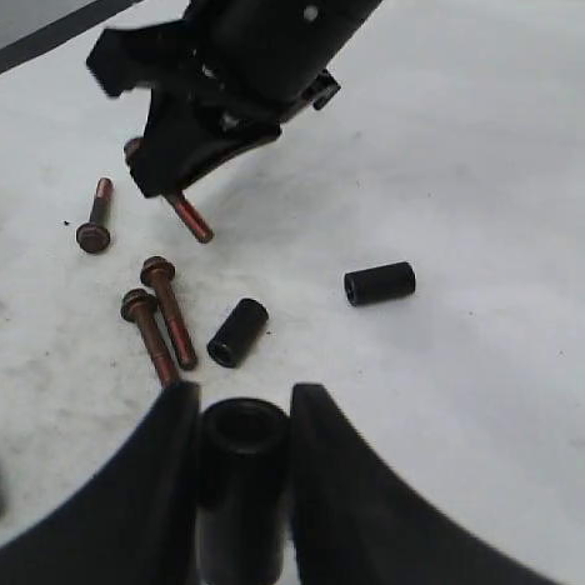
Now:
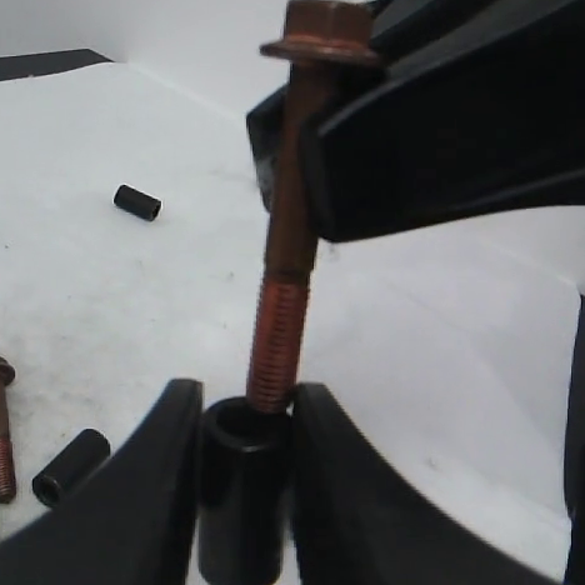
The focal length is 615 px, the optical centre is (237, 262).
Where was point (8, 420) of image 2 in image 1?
[178, 306]
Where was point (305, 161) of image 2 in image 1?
moved
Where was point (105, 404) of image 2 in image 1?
[258, 277]
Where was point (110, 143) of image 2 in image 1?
hidden
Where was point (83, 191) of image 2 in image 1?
hidden
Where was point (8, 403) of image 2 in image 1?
[175, 293]
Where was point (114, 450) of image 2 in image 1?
[273, 313]
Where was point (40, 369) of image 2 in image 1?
[196, 260]
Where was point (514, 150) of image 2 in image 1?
moved
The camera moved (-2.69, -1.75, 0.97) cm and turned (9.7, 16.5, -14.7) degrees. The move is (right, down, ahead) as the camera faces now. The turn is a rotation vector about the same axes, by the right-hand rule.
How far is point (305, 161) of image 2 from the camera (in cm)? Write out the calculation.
Same point in image 1: it moved, so can't triangulate
Estimated depth ≈ 10.0 cm
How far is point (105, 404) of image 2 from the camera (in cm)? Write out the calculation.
Same point in image 1: (258, 277)
Lens distortion: small
Corrected for the turn = (258, 277) rotated by (-9.7, -16.5, 14.7) degrees = (59, 366)
Disparity in x = 59 - 105 = -46 px
Pixels from centre = 59 - 237 = -178 px
Depth = (focal length * move right - pixels from centre * move ahead) / disparity = (615 * (-2.69) - (-178) * 0.97) / (-46) = (-1654.35 - (-172.66)) / (-46) = -1481.69 / (-46) = 32.2 cm
